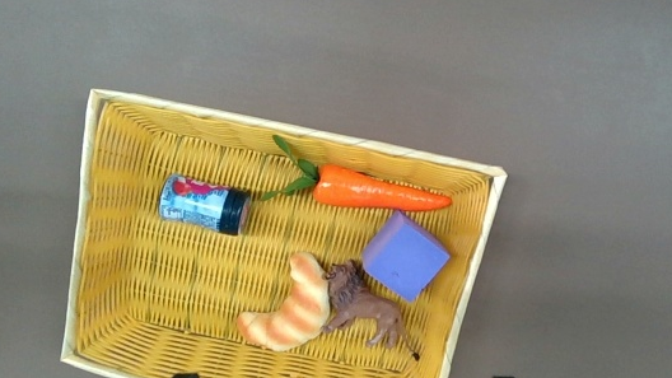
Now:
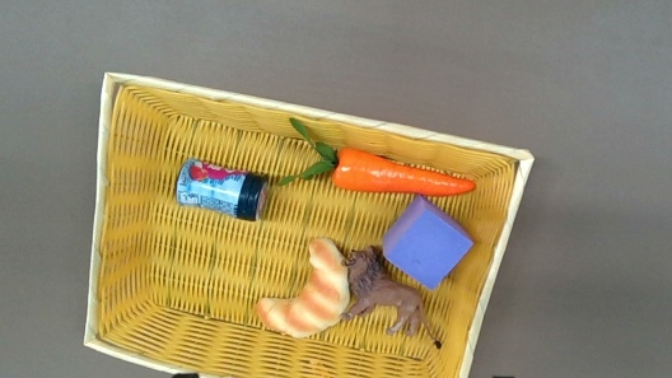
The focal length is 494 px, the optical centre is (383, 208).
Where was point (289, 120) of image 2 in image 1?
[272, 137]
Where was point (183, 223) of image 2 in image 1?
[165, 237]
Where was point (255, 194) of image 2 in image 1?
[237, 209]
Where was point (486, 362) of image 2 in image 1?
[465, 373]
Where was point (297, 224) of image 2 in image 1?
[278, 239]
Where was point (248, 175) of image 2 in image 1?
[231, 190]
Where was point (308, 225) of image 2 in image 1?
[289, 240]
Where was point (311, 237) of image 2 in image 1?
[292, 251]
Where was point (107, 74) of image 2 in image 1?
[93, 90]
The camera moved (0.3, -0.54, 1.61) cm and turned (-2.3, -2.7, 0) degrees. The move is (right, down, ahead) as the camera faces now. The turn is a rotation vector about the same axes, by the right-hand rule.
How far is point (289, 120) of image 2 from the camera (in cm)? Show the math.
In image 1: (272, 137)
Lens distortion: small
With the camera's turn undone = (272, 137) rotated by (2.3, 2.7, 0) degrees = (296, 117)
Shift in x = 296 - 289 = 7 px, too small to triangulate
Depth ≈ 45.5 cm
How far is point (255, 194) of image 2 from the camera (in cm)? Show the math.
In image 1: (237, 209)
Lens distortion: small
With the camera's turn undone = (237, 209) rotated by (2.3, 2.7, 0) degrees = (262, 189)
Shift in x = 262 - 255 = 7 px, too small to triangulate
Depth ≈ 47.7 cm
